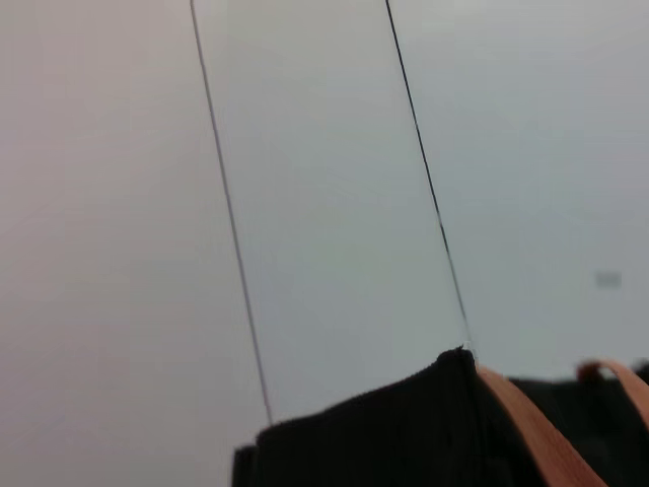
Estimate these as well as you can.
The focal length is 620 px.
**What depth would a depth sensor at the camera report for the spot at (24,213)? Give it in inches. Tell me briefly.**
Around 18.6 in.

**what is distance between the spot at (647,134) and the spot at (430,158)
Give it in inches. Tell me briefly.**
Approximately 11.2 in.

**The spot at (174,342) nearer to the lens than the spot at (430,158)? (yes/no)**
Yes.

**please estimate depth for the spot at (242,43)
Give it in inches. Tell me briefly.**
The spot at (242,43) sits about 28.2 in away.

**What's the depth to the spot at (207,226)? Give it in inches. Tell me briefly.**
The camera is 23.9 in from the spot at (207,226).

**Is it the case that the spot at (15,90) lies farther from the camera than the spot at (647,134)? (yes/no)**
No.

**How far is the spot at (207,226) from the spot at (24,213)? Give it in inches. Tell me briefly.**
I'd say 6.9 in.

**Tell me the distance between the spot at (174,342) and the spot at (15,90). Give it in inches. Tell me briefly.**
Best guess: 9.5 in.

